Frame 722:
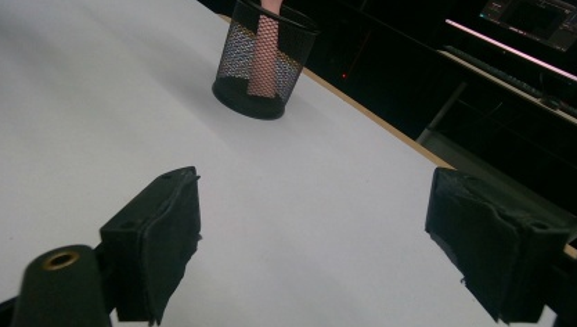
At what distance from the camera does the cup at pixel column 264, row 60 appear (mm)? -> 274 mm or so.
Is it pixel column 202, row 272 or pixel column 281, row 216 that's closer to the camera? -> Pixel column 202, row 272 is closer to the camera.
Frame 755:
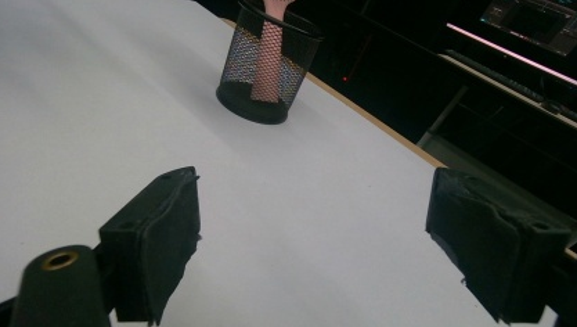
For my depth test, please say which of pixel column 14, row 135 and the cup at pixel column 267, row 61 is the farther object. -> Farther: the cup at pixel column 267, row 61
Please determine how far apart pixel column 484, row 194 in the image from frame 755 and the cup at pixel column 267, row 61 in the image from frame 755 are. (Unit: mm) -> roughly 232 mm
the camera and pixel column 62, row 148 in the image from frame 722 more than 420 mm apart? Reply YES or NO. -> NO
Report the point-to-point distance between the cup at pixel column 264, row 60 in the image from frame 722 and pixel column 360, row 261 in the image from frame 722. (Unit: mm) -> I get 188 mm.
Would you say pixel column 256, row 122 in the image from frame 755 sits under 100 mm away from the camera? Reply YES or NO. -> NO
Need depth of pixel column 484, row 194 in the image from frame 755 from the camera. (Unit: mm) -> Maybe 77 mm.
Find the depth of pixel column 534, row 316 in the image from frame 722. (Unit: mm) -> 68 mm, roughly.
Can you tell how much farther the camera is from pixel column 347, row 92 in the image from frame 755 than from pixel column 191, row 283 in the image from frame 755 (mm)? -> The gap is 1792 mm.
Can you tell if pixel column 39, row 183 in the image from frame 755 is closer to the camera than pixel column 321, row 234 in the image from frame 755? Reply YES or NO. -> YES
